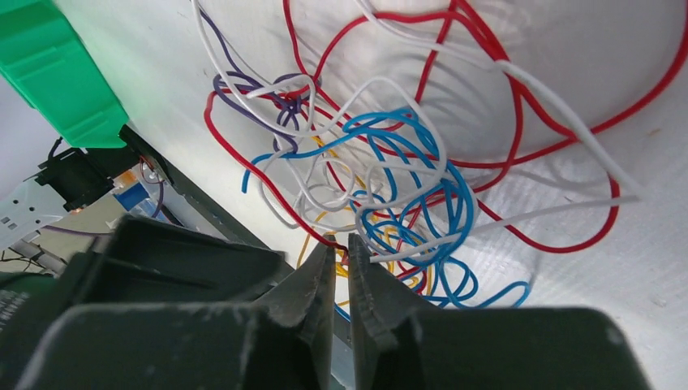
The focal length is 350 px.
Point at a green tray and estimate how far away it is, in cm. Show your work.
Position in the image: (49, 68)
Edges: (24, 96), (88, 56)
Apparent size = sqrt((88 - 24)**2 + (96 - 56)**2) = 75 px
Actual size ~ 8.0 cm
Depth = focal length * actual size / apparent size = 350 * 8.0 / 75 = 37.3 cm
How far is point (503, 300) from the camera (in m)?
0.162
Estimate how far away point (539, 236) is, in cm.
12.4
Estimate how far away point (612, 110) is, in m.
0.084
